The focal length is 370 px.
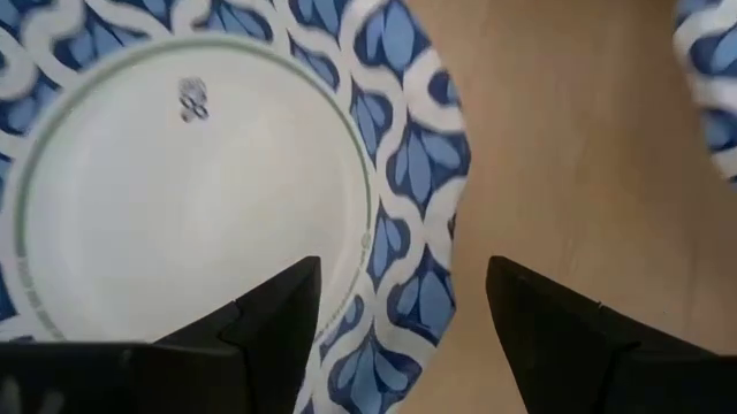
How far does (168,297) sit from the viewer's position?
13.8 cm

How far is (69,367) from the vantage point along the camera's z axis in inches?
1.38

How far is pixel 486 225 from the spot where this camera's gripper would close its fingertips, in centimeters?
4.5

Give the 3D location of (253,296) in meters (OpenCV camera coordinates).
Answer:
(-0.025, 0.018, 0.078)

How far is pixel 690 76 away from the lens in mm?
103

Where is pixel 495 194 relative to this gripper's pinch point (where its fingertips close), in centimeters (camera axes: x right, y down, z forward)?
(3.6, -2.5, 2.9)

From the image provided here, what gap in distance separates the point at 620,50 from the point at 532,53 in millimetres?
34

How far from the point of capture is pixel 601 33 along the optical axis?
14.3cm

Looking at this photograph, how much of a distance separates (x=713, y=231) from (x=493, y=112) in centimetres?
9.1

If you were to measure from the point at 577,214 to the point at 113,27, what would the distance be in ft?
0.59

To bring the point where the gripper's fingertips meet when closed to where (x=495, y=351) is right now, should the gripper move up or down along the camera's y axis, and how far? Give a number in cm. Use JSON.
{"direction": "down", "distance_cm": 3.1}

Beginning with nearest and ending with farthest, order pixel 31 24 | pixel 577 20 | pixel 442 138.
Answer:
pixel 442 138 → pixel 31 24 → pixel 577 20

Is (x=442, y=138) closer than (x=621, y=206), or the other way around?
(x=442, y=138)

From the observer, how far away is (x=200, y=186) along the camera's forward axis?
0.14 m

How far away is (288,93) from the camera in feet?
0.47

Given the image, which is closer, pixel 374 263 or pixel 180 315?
pixel 374 263

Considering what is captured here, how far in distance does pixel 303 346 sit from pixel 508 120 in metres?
0.11

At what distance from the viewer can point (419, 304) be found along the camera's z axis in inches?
3.78

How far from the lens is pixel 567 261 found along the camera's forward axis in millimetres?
136

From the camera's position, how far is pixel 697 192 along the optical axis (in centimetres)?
13.6

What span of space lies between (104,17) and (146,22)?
13 mm

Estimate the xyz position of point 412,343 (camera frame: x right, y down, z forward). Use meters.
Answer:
(0.011, 0.034, 0.096)

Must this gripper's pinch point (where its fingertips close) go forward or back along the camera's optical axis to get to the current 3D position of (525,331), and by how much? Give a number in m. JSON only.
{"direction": "back", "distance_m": 0.025}

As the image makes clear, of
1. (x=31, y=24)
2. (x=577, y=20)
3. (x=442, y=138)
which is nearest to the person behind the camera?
(x=442, y=138)

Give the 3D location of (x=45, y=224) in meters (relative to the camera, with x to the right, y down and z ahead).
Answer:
(-0.122, 0.005, 0.137)

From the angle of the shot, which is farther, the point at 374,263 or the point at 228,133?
the point at 228,133
